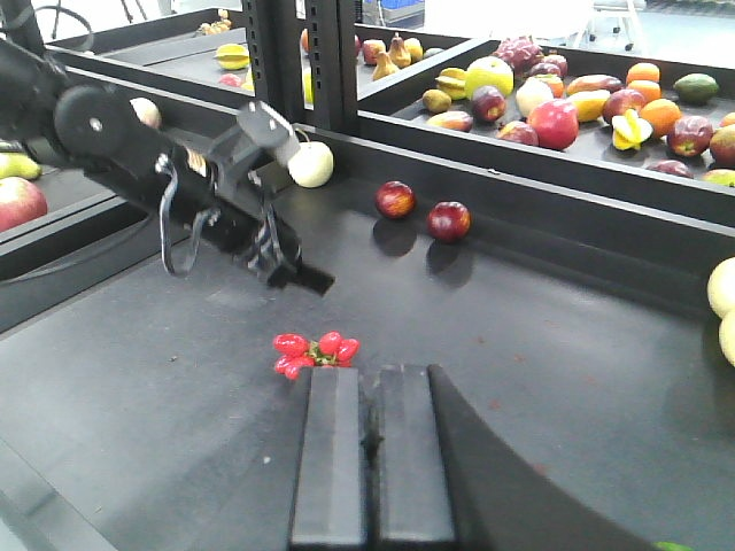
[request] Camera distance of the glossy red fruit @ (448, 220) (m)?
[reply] 0.801 meters
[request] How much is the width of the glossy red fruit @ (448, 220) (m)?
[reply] 0.060 meters
